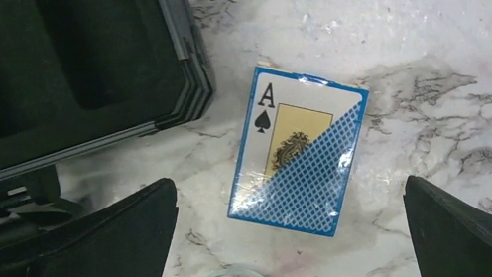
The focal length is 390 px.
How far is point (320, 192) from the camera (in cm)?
22.8
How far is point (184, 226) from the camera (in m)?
0.250
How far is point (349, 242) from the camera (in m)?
0.256
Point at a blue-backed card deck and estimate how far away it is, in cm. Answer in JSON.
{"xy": [304, 119], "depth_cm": 22.0}
